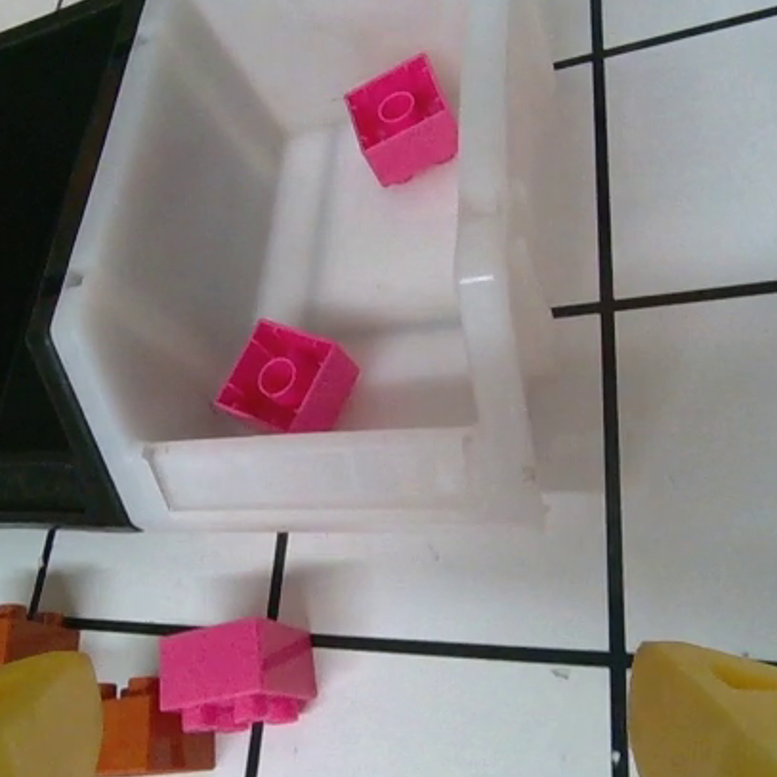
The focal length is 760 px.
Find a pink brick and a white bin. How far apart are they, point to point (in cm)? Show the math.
Pink brick: at (405, 125), depth ≈ 25.3 cm
White bin: at (239, 210), depth ≈ 27.0 cm
Gap in the image plane ≈ 6.3 cm
Depth gap = 27.0 − 25.3 = 1.7 cm
Total distance = √(gap in the image plane² + depth gap²) = √(6.3² + 1.7²) = 6.5 cm
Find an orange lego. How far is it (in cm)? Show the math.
Pixel: (146, 741)
Opposite edges: (156, 678), (156, 774)
Size in the image = 774 − 678 = 96 px
Actual size ≈ 2.4 cm
Depth = focal length × actual size / size in the image = 760 × 2.4 / 96 = 19.0 cm
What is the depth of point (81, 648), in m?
0.255
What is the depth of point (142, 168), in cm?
22.3
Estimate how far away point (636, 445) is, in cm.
20.3
